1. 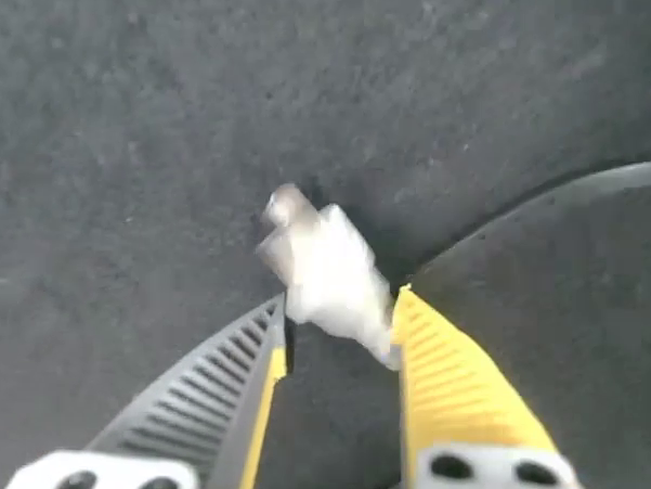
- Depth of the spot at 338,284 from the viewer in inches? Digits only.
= 4.5
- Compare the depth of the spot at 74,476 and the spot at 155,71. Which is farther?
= spot at 155,71
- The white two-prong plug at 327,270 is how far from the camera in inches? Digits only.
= 4.5
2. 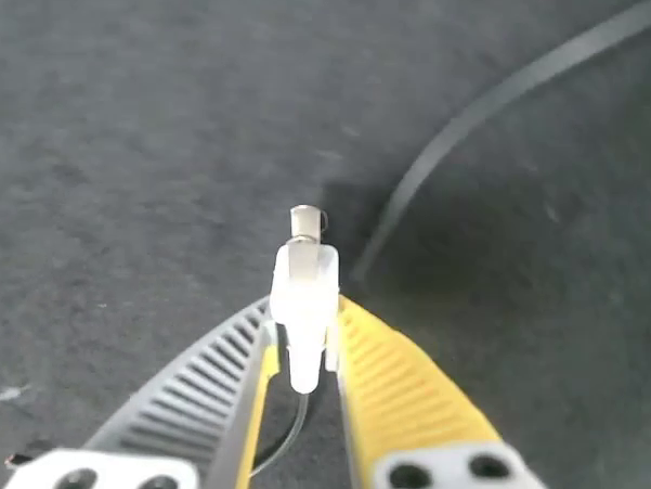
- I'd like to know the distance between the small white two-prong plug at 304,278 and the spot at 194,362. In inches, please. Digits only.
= 1.2
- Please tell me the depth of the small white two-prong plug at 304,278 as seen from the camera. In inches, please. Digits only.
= 4.4
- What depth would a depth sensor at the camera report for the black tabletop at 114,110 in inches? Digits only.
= 4.2
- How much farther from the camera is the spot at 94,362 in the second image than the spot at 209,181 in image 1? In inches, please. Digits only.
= 1.2
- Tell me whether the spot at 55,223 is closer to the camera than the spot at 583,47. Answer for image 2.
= No.
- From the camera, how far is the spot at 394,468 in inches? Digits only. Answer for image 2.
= 3.0
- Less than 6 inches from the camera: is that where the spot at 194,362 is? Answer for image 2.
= Yes.
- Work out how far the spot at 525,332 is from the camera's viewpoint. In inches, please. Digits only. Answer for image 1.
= 5.1
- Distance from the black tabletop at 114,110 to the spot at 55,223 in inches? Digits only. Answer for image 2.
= 1.4
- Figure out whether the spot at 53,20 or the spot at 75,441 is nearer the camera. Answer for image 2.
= spot at 53,20
